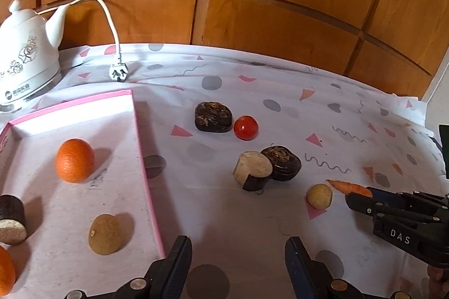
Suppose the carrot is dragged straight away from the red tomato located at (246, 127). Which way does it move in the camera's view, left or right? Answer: Right
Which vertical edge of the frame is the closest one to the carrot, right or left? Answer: Right
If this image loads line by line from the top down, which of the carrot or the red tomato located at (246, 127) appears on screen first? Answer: The red tomato
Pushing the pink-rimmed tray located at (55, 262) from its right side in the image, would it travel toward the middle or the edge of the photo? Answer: The edge
